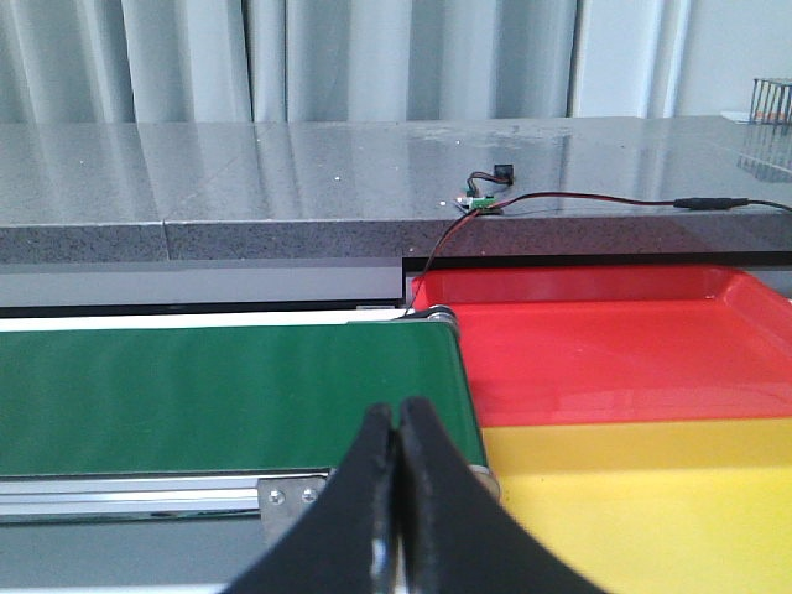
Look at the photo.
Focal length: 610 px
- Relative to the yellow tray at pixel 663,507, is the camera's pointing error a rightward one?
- No.
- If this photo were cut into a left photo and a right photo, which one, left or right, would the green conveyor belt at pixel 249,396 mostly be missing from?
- Right.
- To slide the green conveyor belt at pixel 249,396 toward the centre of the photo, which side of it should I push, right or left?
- Left.
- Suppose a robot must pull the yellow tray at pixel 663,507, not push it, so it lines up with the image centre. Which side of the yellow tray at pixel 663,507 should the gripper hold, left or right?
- Left.
